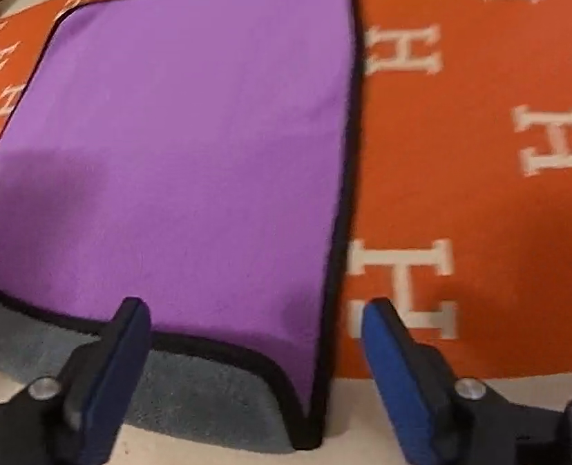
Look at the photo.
What is the distance between the camera and pixel x=341, y=396?
=> 166 mm.
What is the depth value of pixel x=32, y=153?
=> 273 mm.
From pixel x=95, y=450, how far is pixel x=341, y=396?
=> 117 mm.
From the viewpoint of this shot, is pixel x=555, y=367 under 200 mm away? Write 1 for yes and 0 for no.
=> 1
How far does the camera sit from pixel x=95, y=450?
=> 69 mm.
